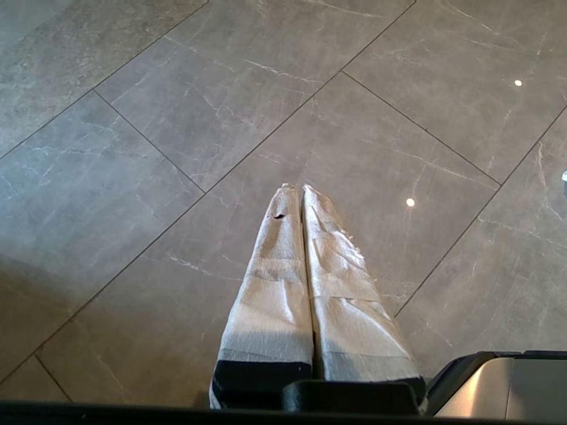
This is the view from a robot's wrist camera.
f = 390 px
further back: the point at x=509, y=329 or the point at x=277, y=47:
The point at x=277, y=47.
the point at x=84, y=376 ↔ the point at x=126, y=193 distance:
344 millimeters.
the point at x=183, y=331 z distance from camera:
665 millimeters.
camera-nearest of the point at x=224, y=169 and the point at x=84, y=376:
The point at x=84, y=376.
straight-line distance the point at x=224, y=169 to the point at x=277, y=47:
341 millimeters.
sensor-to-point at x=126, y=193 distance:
756 millimeters.
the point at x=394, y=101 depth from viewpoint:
859 millimeters.
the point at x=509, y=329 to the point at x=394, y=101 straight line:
505 millimeters.
